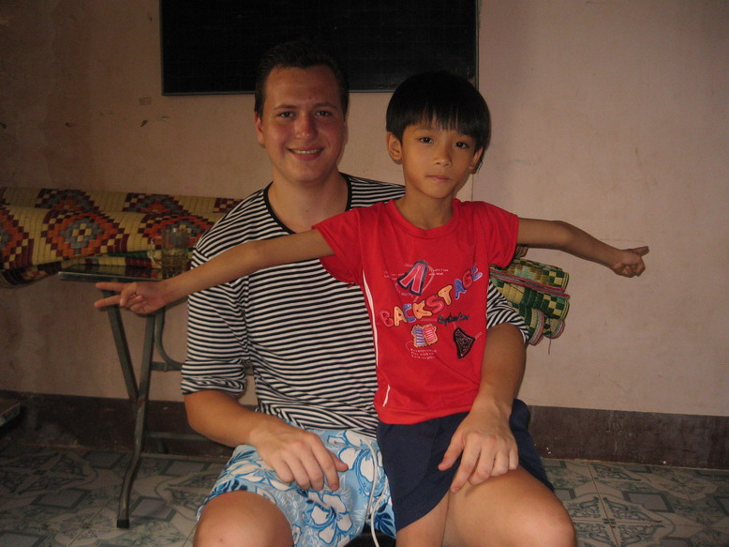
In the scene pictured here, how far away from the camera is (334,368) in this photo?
1342mm

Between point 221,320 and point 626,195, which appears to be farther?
point 626,195

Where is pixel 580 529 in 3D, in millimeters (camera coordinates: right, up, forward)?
(720, -853, 2156)

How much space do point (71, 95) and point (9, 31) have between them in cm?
33

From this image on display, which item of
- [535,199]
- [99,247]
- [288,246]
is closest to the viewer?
[288,246]

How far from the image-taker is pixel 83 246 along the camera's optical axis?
6.85ft

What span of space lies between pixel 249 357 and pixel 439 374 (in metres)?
0.44

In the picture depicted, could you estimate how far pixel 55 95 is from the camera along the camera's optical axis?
2549mm

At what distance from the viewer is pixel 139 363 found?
2744 mm

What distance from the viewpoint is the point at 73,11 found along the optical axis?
98.1 inches

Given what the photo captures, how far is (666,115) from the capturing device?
2.36 meters

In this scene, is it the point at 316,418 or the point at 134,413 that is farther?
the point at 134,413

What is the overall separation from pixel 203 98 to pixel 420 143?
1.42 meters

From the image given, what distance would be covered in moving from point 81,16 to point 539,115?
1.79 meters

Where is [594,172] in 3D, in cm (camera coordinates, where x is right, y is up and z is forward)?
(87, 38, 244)

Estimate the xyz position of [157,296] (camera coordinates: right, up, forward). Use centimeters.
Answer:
(-38, -4, 119)

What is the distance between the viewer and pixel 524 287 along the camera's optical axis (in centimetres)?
207

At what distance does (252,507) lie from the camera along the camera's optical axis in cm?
105

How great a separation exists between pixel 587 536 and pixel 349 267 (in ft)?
4.60

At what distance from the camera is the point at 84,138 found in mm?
2564

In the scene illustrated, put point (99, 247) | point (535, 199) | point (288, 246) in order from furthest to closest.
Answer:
point (535, 199) > point (99, 247) > point (288, 246)

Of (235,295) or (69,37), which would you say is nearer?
(235,295)

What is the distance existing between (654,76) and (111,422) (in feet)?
8.36
